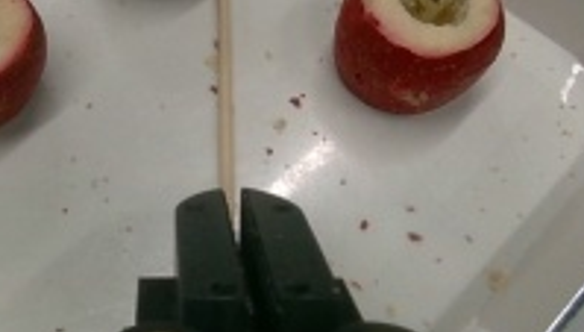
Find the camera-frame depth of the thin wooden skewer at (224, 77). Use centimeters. 13.4 cm
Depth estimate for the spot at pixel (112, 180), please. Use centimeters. 11.8 cm
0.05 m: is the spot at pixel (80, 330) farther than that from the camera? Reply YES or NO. YES
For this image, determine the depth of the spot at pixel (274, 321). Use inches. 2.9 in
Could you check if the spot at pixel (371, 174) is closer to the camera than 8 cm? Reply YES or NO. NO
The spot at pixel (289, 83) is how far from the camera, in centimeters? 13.6 cm
